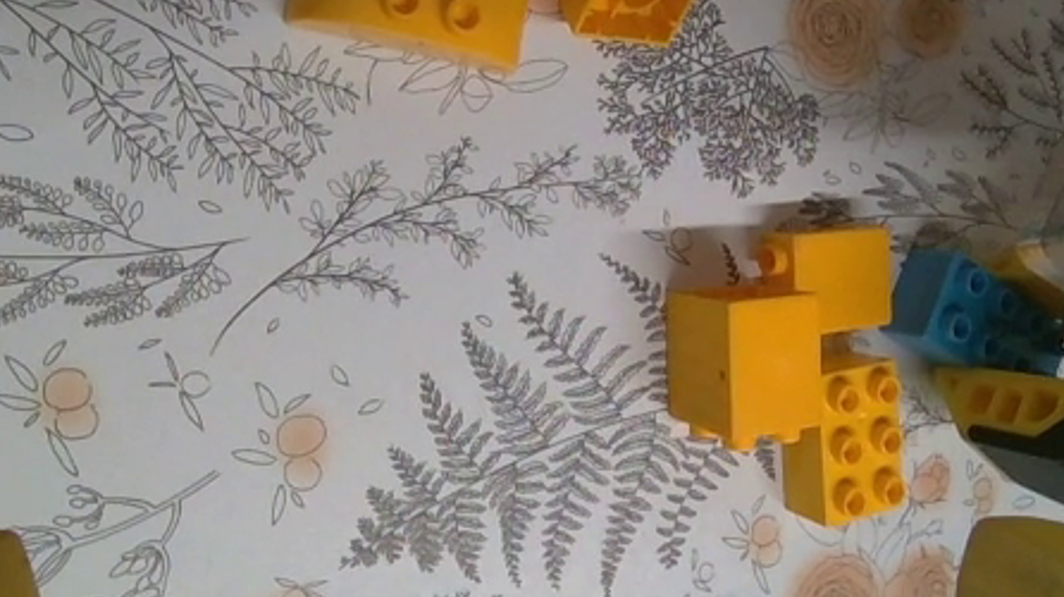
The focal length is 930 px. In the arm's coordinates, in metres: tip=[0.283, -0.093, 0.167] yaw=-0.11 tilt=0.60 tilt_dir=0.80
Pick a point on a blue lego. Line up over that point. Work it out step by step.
Blue lego: pixel (948, 302)
Going straight down, the gripper lands at: (254, 372)
Error right in the picture ≈ 0.218 m
Error up in the picture ≈ 0.010 m
Picture right, in the arm's axes = (cos(yaw), sin(yaw)) = (cos(-0.11), sin(-0.11)) = (0.994, -0.110)
Picture up, in the arm's axes = (-sin(yaw), cos(yaw)) = (0.110, 0.994)
Move = error right × picture right + error up × picture up = 0.218 × (0.994, -0.110) + 0.010 × (0.110, 0.994) = (0.218, -0.014) m
New position = tip + move = (0.283, -0.093) + (0.218, -0.014) = (0.501, -0.107) m
Distance to move = √(0.218² + (-0.014)²) = 0.218 m
Lined up before moving (within 0.02 m)? 0.218 ≥ 0.02, so no
